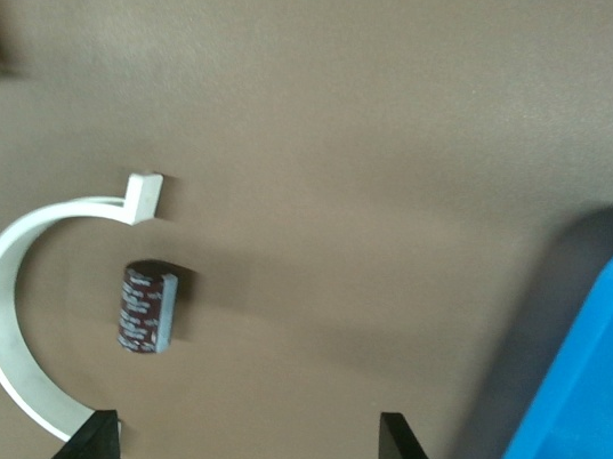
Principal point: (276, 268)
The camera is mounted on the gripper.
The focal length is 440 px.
> hey, could you tell me where the cylindrical dark capacitor is compared to the gripper's fingertips? i'd like x, y, z in mm, with the camera's axes being x right, y down, z forward.
-56, -56, 68
> In mm, how far is the white curved bracket from the fingertips along x, y and z, given camera axes x right, y down, z forward? Positive values mean it lies in that axis's positive direction from the fingertips.
-137, 28, 122
